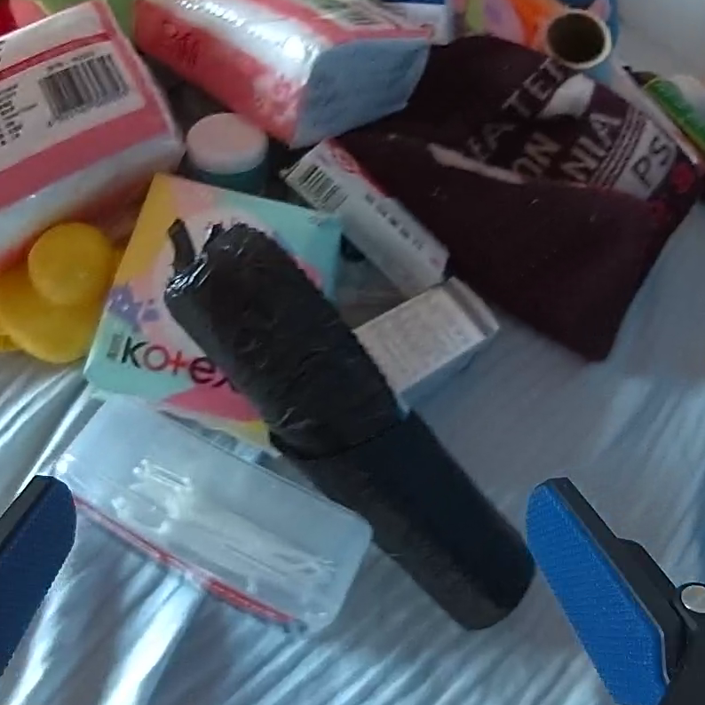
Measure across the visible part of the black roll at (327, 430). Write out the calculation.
Actual span ≈ 3.3 cm
Edge pixels: (290, 461), (387, 382)
Span in the image = √((387 − 290)² + (461 − 382)²) = 125 px
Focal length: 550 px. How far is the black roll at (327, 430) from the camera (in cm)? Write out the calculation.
Distance from the camera = focal length × actual span / span in the image = 550 × 3.3 / 125 = 14.5 cm
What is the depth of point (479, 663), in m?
0.165
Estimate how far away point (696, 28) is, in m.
0.464
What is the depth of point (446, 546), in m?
0.146
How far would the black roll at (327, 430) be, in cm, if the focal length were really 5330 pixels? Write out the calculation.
Distance from the camera = focal length × actual span / span in the image = 5330 × 3.3 / 125 = 140.7 cm
